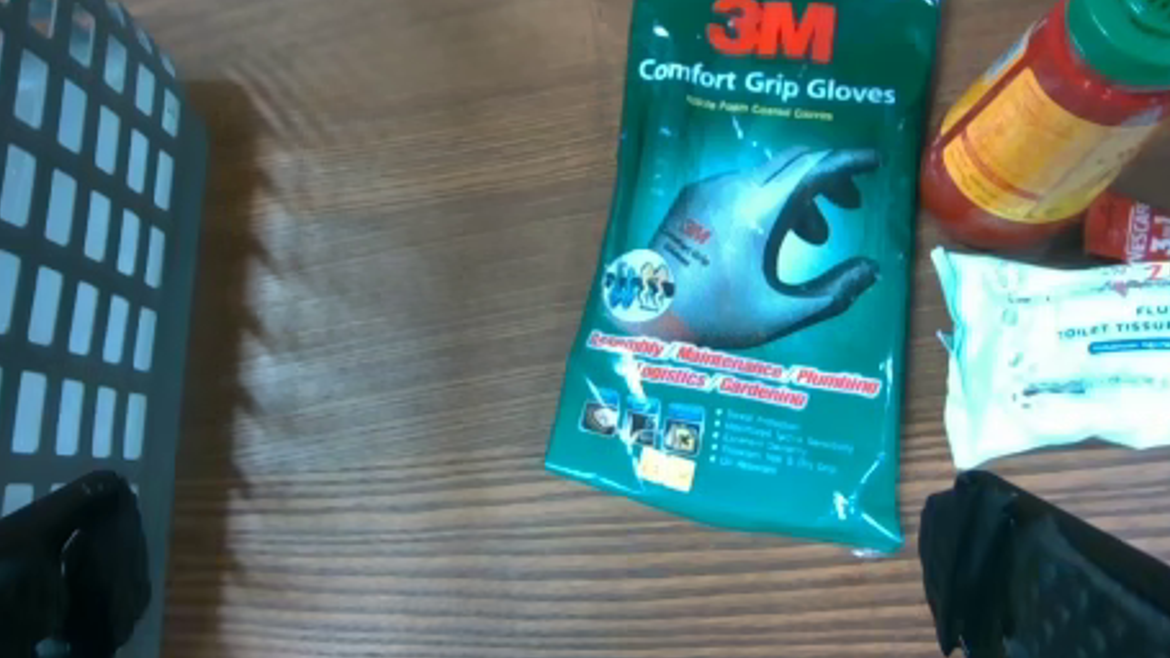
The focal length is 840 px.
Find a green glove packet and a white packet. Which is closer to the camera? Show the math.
Green glove packet: pixel (736, 358), depth ≈ 33.7 cm
White packet: pixel (1137, 355), depth ≈ 29.7 cm
Comparison: 29.7 < 33.7
Answer: white packet
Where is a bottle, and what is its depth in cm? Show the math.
Pixel: (1040, 137)
Edges: (1049, 17), (1156, 124)
Size in the image = √((1156 - 1049)² + (124 - 17)²) = 151 px
Physical size ≈ 4.4 cm
Distance = focal length × physical size / size in the image = 840 × 4.4 / 151 = 24.5 cm
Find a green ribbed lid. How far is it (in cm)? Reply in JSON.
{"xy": [1158, 11], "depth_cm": 21.2}
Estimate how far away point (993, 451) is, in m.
0.308
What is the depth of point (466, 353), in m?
0.378
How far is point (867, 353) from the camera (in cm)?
33.1
